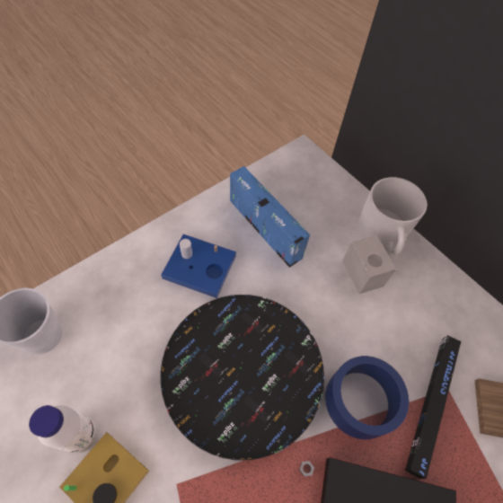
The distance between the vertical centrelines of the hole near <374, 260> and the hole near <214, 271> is 240 mm.
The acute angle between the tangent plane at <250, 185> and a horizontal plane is 1 deg.
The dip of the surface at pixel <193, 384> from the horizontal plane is 0 deg.
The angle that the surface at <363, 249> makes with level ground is 0 deg.
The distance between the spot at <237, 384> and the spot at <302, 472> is 133 mm.
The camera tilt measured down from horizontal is 59 deg.
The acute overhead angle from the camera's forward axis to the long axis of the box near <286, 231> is 41 deg.
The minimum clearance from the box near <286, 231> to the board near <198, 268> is 57 mm.
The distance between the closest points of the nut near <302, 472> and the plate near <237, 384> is 26 mm.
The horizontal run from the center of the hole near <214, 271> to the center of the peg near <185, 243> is 54 mm.
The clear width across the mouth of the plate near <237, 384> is 220 mm.
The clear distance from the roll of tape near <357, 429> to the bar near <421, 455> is 31 mm.
